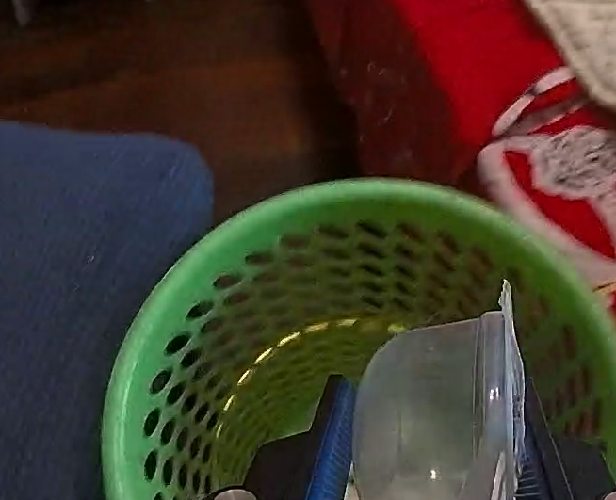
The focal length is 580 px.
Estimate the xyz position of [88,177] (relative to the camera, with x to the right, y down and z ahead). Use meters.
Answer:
(-0.148, -0.047, 0.366)

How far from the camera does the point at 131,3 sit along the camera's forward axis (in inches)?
51.10

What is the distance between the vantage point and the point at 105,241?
334 mm

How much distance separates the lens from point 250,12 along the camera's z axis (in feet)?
4.091

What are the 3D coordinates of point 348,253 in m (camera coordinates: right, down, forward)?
(0.025, 0.002, 0.360)

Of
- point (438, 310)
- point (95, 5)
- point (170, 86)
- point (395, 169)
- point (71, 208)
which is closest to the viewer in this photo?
point (71, 208)

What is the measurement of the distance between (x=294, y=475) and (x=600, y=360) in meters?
0.229

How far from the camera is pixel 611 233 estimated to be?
30.1cm

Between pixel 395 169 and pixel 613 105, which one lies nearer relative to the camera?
pixel 613 105

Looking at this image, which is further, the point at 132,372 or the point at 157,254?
the point at 157,254

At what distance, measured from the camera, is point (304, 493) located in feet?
0.286

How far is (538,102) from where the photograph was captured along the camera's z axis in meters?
0.365

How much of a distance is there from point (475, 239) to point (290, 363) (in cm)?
19.2

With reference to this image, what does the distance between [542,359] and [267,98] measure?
861mm

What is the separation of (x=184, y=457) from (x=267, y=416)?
135 mm

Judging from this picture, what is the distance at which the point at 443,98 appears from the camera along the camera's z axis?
420 mm

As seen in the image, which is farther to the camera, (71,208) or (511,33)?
(511,33)

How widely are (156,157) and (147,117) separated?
74.5 centimetres

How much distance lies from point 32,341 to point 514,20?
41.5cm

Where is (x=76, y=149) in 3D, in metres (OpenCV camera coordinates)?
(-0.166, -0.069, 0.385)

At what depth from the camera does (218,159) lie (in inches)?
39.20

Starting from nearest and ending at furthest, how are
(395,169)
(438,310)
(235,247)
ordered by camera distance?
(235,247) → (438,310) → (395,169)

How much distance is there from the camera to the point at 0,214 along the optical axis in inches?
13.75
